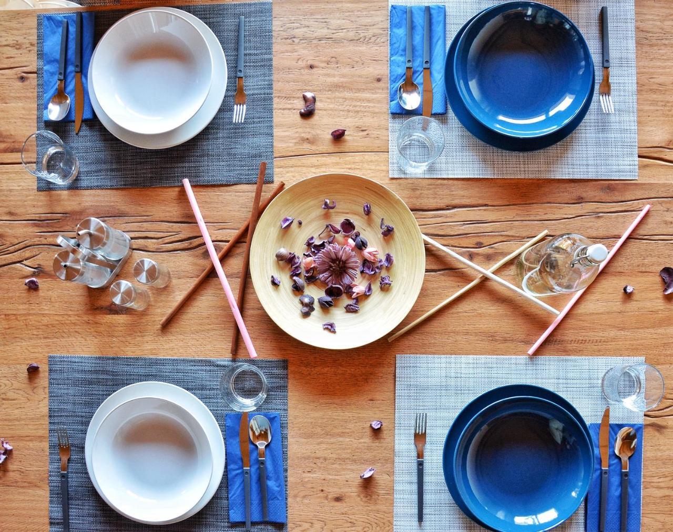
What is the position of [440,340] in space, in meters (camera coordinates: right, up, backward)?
(0.26, -0.18, -1.25)

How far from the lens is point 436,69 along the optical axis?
1.25 m

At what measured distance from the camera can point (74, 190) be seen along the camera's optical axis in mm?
1286

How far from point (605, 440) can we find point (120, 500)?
116cm

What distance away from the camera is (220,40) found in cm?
128

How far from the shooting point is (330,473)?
124cm

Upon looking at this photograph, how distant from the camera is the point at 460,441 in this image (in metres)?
1.18

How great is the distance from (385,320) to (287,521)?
544 millimetres

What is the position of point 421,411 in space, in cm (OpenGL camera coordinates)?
(21, -35, -124)

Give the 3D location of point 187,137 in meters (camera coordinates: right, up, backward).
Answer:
(-0.36, 0.31, -1.25)

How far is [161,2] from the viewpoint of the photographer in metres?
1.29

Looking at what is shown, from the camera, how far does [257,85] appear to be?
49.9 inches

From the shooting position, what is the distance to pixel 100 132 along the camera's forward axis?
1.28 m

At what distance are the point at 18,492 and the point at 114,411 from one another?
0.37m

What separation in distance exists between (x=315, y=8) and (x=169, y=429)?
1.09 meters

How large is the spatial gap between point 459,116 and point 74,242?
979 millimetres

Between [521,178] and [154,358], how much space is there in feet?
3.32

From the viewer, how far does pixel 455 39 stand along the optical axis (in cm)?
123
